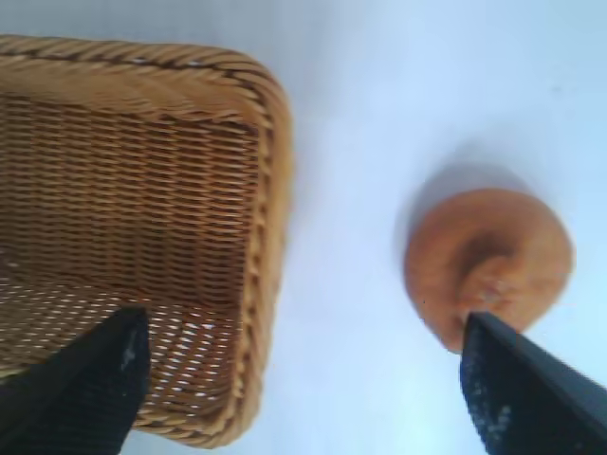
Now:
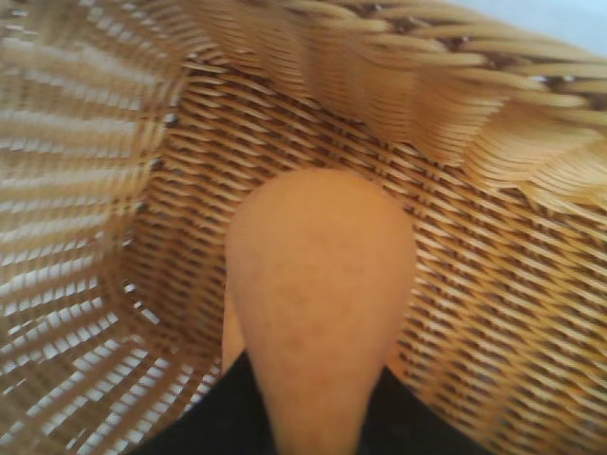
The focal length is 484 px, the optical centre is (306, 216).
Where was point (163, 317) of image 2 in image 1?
[19, 261]
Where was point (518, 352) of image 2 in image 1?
[205, 215]
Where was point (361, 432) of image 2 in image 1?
on the gripper
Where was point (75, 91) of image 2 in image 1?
out of view
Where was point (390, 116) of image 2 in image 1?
[68, 95]
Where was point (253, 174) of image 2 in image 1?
[38, 156]
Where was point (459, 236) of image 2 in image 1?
[153, 156]
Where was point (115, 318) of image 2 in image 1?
out of view
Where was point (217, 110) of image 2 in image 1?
[8, 123]
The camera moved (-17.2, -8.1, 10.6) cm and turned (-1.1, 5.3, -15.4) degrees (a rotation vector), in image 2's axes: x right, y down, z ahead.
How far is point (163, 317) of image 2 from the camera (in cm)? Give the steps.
In image 1: (19, 261)
Lens distortion: small
With the camera's turn undone = (19, 261) rotated by (1.1, -5.3, 15.4) degrees = (-45, 165)
Shift in x = -45 − 163 = -208 px
Pixels from centre = -45 − 306 = -351 px
Depth = (focal length × move right − pixels from centre × move ahead) / shift = (484 × (-17.2) − (-351) × 10.6) / (-208) = (-8324.8 − (-3720.6)) / (-208) = -4604.2 / (-208) = 22.1 cm
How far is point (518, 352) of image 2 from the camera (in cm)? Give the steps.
In image 1: (205, 215)
Lens distortion: small
With the camera's turn undone = (205, 215) rotated by (1.1, -5.3, 15.4) degrees = (163, 172)
Shift in x = 163 − 518 = -355 px
Pixels from centre = 163 − 306 = -143 px
Depth = (focal length × move right − pixels from centre × move ahead) / shift = (484 × (-17.2) − (-143) × 10.6) / (-355) = (-8324.8 − (-1515.8)) / (-355) = -6809 / (-355) = 19.2 cm
